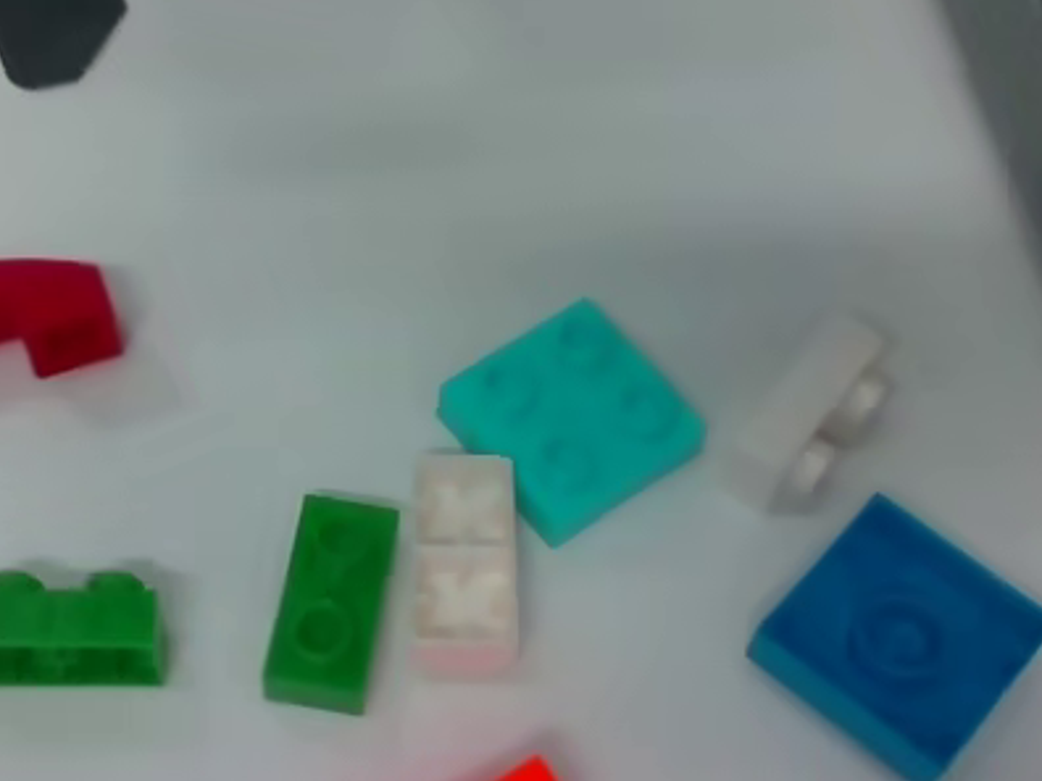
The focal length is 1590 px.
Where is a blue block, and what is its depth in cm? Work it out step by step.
Location: (901, 640)
Edge pixels: (835, 721), (965, 552)
Apparent size = √((965 - 835)² + (721 - 552)²) = 213 px
Real size ≈ 3.2 cm
Depth = focal length · real size / apparent size = 1590 · 3.2 / 213 = 23.9 cm
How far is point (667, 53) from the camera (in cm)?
30.9
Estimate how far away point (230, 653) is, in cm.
24.6
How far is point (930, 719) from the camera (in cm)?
22.6
